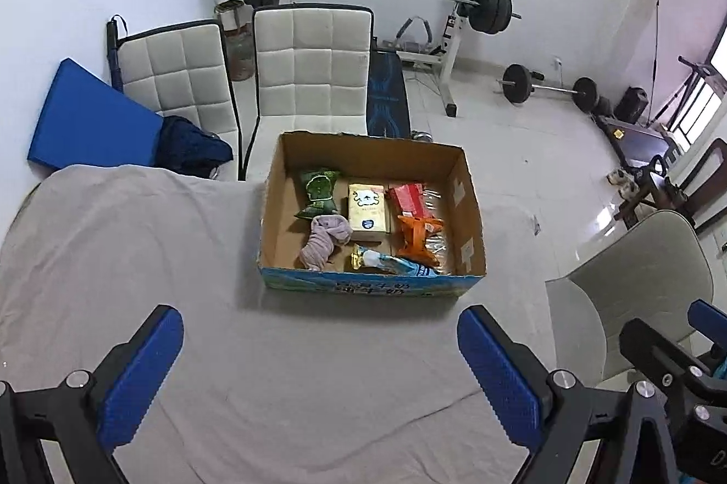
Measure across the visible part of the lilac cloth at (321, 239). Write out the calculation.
True size ≈ 9.8 cm
Edges: (301, 262), (343, 216)
Size in pixels = √((343 − 301)² + (262 − 216)²) = 62 px
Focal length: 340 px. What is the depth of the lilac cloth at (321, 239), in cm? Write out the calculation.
Distance from the camera = focal length × true size ÷ size in pixels = 340 × 9.8 ÷ 62 = 53.7 cm
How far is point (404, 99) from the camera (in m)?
1.653
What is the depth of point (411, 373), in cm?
44.7
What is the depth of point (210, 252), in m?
0.548
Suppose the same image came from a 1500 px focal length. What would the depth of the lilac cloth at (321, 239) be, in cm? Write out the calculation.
Distance from the camera = focal length × true size ÷ size in pixels = 1500 × 9.8 ÷ 62 = 237.1 cm
